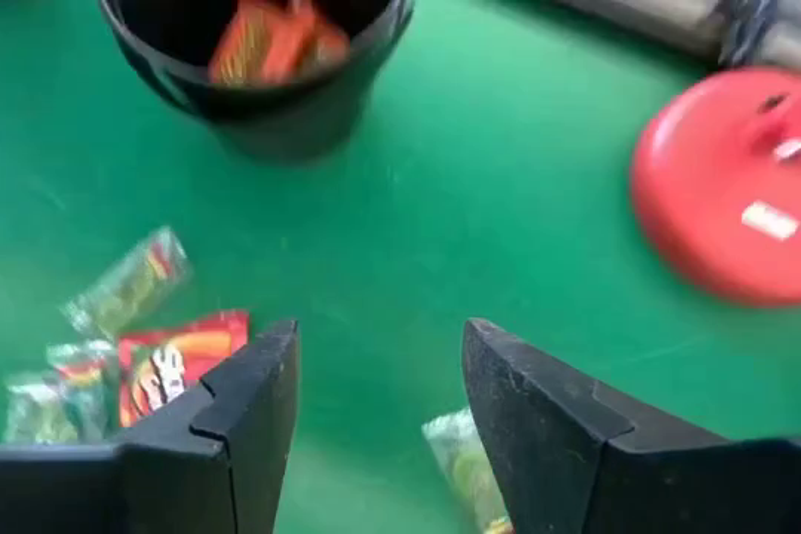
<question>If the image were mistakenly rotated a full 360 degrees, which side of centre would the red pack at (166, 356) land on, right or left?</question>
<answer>left</answer>
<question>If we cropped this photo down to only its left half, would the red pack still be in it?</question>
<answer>yes</answer>
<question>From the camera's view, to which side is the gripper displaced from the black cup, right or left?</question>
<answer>right</answer>
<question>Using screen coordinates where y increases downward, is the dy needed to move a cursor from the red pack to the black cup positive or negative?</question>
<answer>negative</answer>
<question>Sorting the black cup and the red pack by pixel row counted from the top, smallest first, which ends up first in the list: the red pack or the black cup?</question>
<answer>the black cup</answer>
